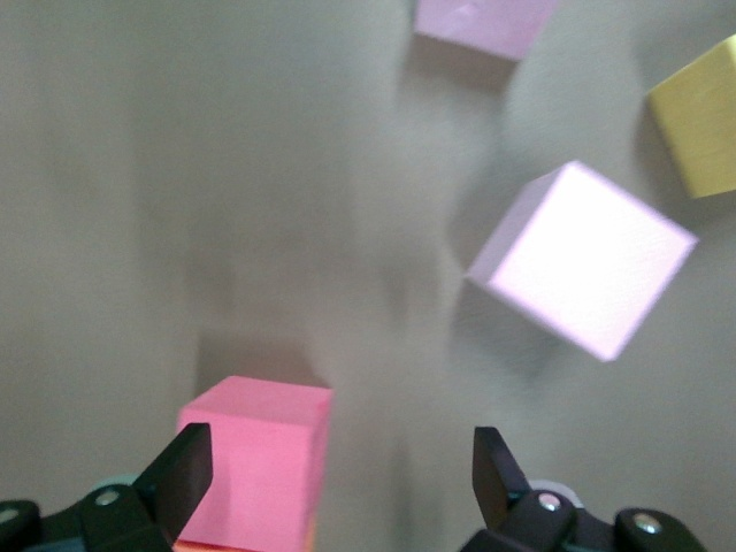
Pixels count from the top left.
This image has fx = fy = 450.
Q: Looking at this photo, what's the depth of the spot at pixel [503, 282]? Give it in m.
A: 0.184 m.
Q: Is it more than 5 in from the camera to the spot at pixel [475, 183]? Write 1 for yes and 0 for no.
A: 1
